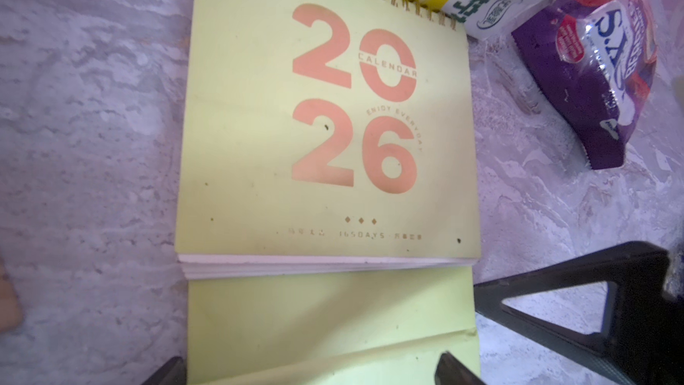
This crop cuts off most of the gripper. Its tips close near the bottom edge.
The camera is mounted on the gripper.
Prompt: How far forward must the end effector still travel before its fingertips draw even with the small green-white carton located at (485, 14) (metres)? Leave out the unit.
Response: 0.134

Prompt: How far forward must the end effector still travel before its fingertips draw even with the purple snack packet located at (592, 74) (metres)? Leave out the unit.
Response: 0.146

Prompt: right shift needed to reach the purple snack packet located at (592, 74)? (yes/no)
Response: Yes

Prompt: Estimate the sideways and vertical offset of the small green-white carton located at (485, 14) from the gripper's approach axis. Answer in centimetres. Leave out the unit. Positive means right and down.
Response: +10.7, -12.3

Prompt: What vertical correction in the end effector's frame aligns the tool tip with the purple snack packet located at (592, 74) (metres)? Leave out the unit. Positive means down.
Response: -0.092

